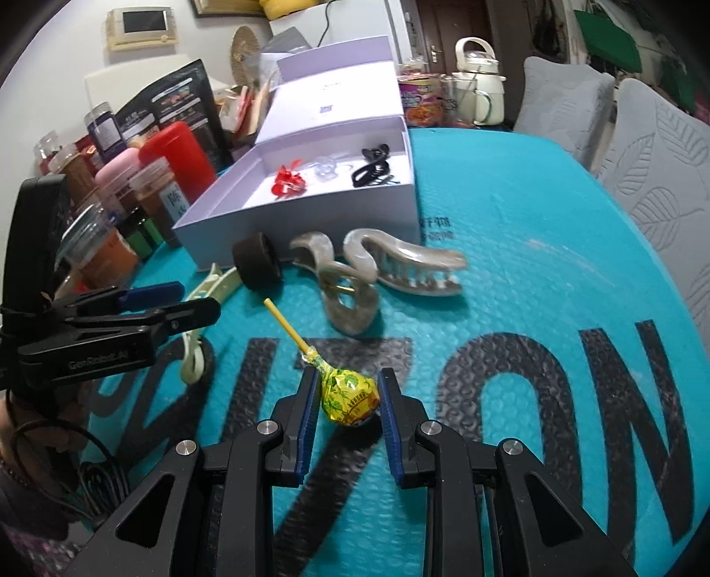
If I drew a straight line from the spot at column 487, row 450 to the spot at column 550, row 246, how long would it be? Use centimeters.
18.8 centimetres
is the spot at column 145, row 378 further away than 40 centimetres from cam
no
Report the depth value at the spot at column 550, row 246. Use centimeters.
17.6 centimetres
